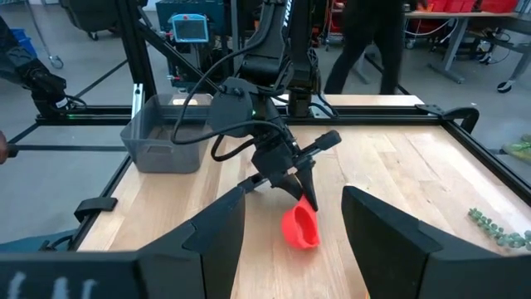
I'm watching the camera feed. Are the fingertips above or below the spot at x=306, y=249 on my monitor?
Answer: above
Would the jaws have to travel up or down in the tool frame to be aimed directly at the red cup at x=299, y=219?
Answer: down
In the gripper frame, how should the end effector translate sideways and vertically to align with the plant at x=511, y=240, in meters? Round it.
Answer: right by 0.34 meters, then down by 0.20 meters
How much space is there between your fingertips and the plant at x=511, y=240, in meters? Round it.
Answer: approx. 0.44 meters
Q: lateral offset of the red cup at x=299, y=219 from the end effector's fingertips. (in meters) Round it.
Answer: right by 0.04 meters
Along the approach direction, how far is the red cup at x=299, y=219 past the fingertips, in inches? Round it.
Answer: approx. 9 inches
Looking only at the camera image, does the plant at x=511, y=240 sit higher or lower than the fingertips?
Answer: lower
